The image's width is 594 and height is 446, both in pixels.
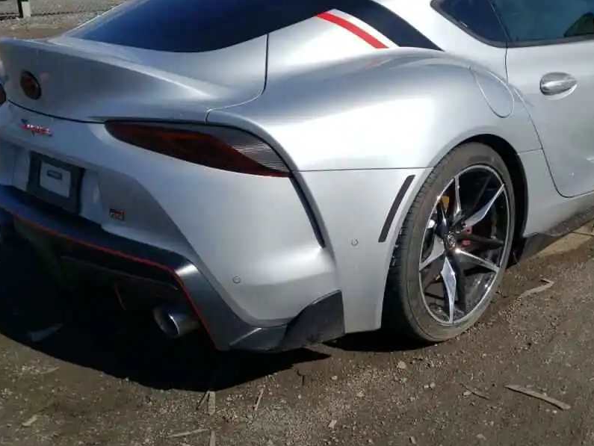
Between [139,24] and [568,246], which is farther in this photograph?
[568,246]

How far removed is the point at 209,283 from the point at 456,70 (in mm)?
1240

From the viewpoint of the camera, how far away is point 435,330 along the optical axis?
2.98 m

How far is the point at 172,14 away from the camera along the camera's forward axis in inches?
122

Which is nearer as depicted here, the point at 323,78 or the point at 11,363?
the point at 323,78

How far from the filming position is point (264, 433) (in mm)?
2642

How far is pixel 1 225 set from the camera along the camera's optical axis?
3014 mm

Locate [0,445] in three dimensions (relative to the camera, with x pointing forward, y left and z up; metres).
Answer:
(2.65, 0.98, -0.74)

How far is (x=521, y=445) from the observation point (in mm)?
2480

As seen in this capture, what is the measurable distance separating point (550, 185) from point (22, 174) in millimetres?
2155

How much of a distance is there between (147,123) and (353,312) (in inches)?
36.7

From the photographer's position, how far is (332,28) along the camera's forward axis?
279 cm

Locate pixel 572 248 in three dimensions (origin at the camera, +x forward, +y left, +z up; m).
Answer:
(3.94, -1.45, -0.13)

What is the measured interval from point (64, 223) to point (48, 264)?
0.21 m

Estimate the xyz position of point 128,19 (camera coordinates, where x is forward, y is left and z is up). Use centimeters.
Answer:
(322, 69, 84)

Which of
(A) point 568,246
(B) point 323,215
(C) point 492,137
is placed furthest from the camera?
(A) point 568,246

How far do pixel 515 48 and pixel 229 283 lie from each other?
1630 mm

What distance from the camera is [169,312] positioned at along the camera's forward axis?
2.51 meters

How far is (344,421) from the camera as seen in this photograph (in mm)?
2672

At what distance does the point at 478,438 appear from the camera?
2.53 metres

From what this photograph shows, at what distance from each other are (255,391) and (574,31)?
2202 millimetres

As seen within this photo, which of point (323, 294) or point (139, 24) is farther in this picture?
point (139, 24)

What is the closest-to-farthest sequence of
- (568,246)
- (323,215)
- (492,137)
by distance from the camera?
1. (323,215)
2. (492,137)
3. (568,246)
